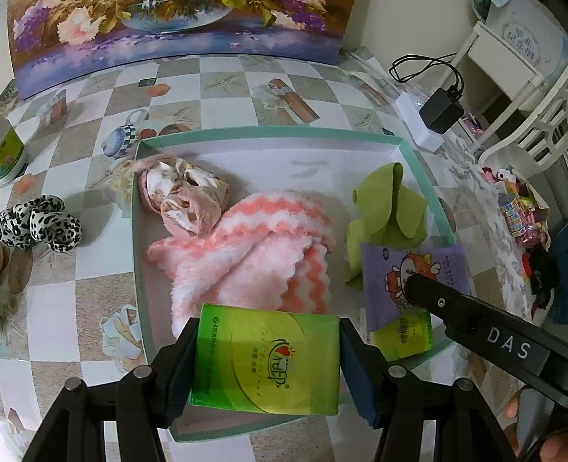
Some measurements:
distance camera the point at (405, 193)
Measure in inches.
8.2 in.
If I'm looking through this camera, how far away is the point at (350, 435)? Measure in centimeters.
14.7 cm.
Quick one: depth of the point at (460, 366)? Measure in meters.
0.202 m.
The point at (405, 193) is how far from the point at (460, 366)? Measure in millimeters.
206 mm.
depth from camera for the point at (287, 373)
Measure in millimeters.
90 mm.
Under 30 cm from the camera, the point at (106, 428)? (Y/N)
Y.
